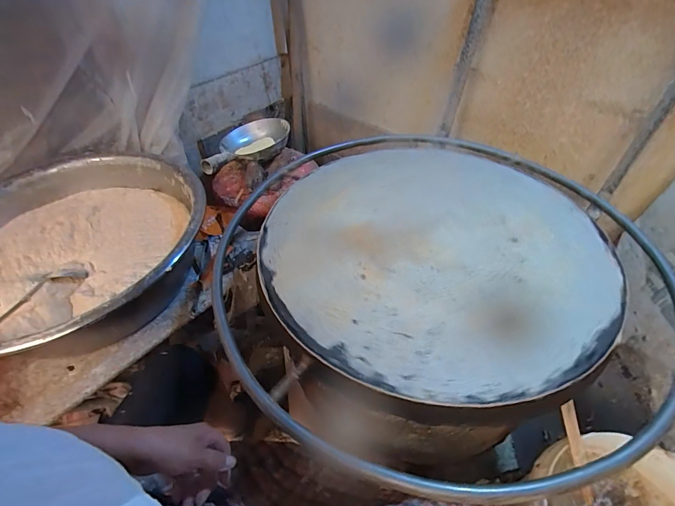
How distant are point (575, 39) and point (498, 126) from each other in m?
0.249

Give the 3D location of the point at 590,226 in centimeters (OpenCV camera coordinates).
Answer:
(48.8, -5.1, 66.3)

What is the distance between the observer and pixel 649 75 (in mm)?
718

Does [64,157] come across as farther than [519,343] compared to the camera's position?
Yes

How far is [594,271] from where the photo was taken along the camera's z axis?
575mm

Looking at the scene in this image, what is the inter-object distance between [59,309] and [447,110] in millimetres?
1044

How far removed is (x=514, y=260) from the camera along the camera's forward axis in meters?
0.601

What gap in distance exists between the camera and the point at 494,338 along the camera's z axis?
1.652 ft

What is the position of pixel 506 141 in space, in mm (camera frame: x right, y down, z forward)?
(482, -318, 984)

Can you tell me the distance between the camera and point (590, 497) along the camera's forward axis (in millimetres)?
580

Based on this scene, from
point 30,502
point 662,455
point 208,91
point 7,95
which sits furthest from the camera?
point 208,91

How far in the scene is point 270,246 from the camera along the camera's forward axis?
2.130 feet

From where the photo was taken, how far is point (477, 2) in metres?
0.829

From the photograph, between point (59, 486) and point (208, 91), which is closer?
point (59, 486)

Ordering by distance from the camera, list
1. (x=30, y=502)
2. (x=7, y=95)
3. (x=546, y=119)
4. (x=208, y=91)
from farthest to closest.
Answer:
(x=208, y=91) > (x=546, y=119) > (x=7, y=95) > (x=30, y=502)

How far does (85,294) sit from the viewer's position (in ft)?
2.424

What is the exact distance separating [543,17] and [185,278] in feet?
3.376

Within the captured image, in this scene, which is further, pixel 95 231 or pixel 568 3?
pixel 95 231

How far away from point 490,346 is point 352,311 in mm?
206

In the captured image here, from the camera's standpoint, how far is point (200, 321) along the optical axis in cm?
136.3

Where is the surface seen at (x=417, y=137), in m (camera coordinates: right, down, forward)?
(0.225, -0.326, 0.972)

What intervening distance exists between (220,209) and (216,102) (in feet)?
1.479

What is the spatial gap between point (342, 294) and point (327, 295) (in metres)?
0.026
